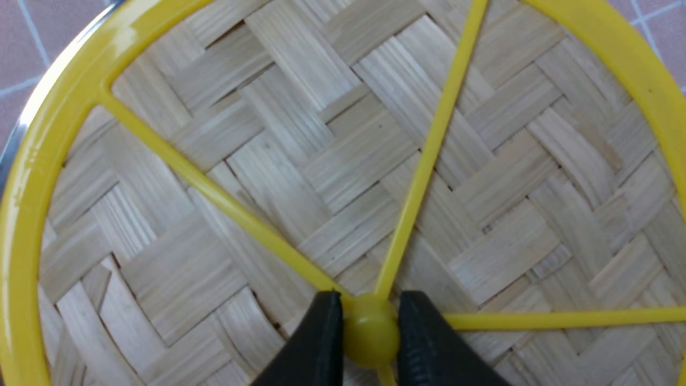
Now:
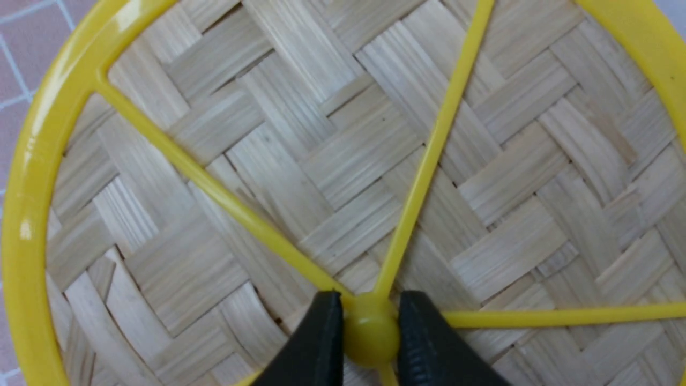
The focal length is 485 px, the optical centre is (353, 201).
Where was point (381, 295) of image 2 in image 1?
moved
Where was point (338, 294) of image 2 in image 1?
on the gripper
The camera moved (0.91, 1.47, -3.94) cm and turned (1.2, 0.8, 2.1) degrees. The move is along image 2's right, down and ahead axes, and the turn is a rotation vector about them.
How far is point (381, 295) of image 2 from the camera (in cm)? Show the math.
Same point in image 1: it moved, so can't triangulate
Depth ≈ 11.9 cm
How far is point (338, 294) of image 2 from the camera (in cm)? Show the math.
Same point in image 1: it moves with the camera, so can't triangulate
Depth ≈ 11.3 cm
